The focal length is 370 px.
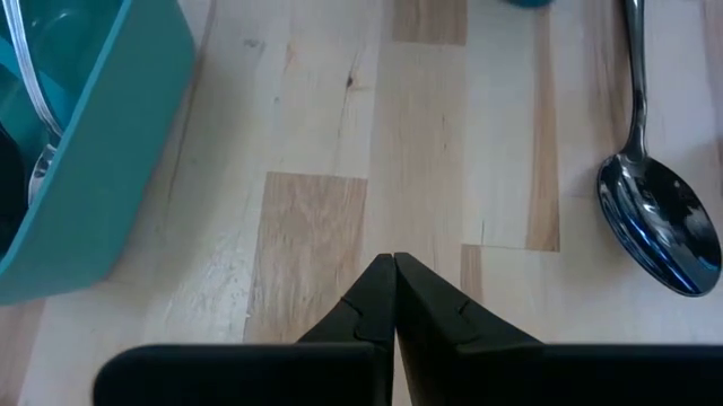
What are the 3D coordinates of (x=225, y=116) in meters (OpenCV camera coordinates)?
(-0.067, -0.043, 0.175)

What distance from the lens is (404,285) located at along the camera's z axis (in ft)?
0.279

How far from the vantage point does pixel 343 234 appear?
0.163 meters

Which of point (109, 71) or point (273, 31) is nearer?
point (109, 71)

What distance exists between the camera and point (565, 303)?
0.156 metres

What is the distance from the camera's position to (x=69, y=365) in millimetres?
150

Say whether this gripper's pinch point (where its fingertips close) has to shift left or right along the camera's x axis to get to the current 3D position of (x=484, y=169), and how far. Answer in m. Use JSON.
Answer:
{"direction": "right", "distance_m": 0.046}

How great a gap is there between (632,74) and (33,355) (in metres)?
0.301

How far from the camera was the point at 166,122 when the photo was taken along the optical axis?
0.165m

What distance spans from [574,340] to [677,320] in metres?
0.046

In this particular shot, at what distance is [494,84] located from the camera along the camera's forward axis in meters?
0.179

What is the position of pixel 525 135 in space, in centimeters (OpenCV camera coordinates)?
(7.7, -3.4, 17.3)

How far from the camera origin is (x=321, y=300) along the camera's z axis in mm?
156

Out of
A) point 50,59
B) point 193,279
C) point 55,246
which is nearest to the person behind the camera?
point 55,246

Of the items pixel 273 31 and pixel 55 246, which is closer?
pixel 55 246

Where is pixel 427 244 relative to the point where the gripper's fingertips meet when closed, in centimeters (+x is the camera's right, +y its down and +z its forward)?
(1.8, -0.3, 5.2)

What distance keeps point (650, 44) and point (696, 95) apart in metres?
0.034

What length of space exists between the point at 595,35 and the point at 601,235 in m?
0.104

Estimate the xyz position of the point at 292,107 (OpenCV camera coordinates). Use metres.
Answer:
(-0.035, -0.048, 0.176)

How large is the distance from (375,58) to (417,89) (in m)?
0.027

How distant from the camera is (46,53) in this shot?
7.06 inches

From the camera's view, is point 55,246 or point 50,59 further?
point 50,59

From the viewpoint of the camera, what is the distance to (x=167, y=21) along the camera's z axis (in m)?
0.147

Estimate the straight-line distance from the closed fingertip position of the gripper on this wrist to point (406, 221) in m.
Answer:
0.056

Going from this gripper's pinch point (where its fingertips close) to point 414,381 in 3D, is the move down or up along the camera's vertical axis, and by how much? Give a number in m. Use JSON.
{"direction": "down", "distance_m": 0.021}

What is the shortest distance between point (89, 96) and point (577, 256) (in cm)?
19.4

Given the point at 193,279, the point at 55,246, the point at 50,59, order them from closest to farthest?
the point at 55,246 < the point at 193,279 < the point at 50,59
